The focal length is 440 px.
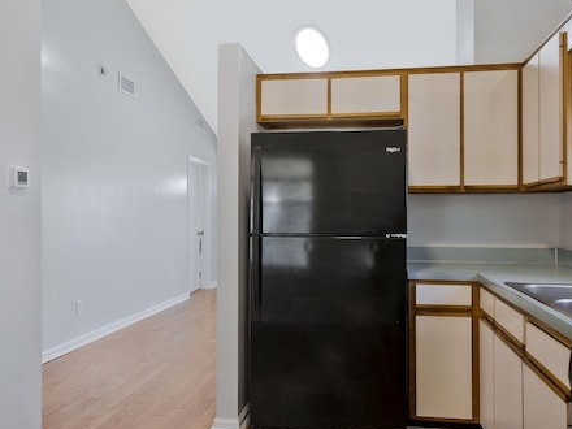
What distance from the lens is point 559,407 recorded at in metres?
1.26

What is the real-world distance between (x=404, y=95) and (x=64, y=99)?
9.42 feet

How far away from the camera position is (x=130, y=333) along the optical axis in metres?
4.48

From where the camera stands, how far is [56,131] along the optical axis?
148 inches

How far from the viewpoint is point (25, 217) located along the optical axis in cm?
223

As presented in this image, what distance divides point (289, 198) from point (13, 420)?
1.71 metres

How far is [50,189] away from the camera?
3706 mm

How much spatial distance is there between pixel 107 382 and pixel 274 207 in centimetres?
195

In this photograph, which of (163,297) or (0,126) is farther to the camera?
(163,297)

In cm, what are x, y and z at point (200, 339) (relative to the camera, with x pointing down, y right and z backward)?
(121, -82, -423)

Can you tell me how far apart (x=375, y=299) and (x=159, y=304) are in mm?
3874

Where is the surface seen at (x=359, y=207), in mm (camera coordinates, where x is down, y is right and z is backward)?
(-36, 385, -2249)

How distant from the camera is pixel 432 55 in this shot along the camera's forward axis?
13.2 ft

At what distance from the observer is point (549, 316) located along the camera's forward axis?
1332 mm

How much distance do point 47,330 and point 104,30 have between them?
9.13 feet

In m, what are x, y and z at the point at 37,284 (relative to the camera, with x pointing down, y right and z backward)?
(0.36, -1.27, -2.29)

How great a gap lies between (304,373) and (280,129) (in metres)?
1.58

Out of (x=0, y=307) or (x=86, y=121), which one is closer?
(x=0, y=307)

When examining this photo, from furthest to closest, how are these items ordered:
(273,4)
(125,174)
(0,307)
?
(125,174) → (273,4) → (0,307)

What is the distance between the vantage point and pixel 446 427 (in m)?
2.38

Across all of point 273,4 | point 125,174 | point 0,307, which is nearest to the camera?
point 0,307

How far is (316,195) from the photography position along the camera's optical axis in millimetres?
2294

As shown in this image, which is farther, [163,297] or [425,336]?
[163,297]
